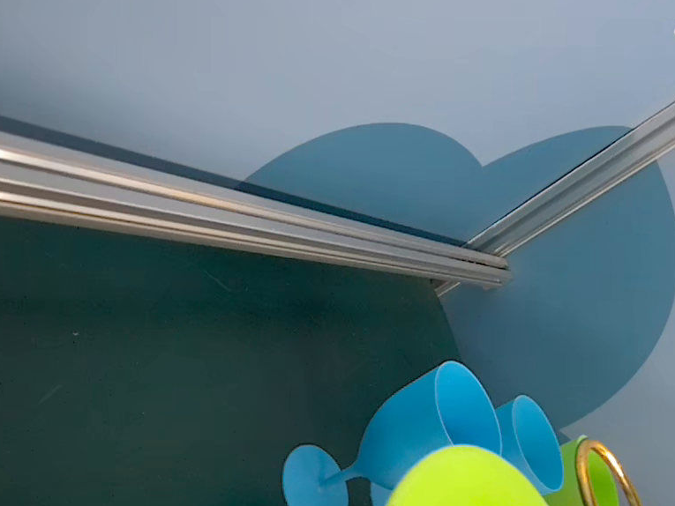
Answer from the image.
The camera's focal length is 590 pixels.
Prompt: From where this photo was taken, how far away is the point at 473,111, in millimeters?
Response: Around 553 millimeters.

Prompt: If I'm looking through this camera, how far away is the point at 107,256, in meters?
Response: It's roughly 0.468 meters from the lens.

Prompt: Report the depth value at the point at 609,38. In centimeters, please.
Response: Its depth is about 52.5 centimeters.

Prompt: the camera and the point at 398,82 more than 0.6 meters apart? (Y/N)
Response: N

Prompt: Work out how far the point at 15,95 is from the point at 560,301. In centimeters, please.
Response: Straight line: 63.4 centimeters.

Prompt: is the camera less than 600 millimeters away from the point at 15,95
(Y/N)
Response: Y

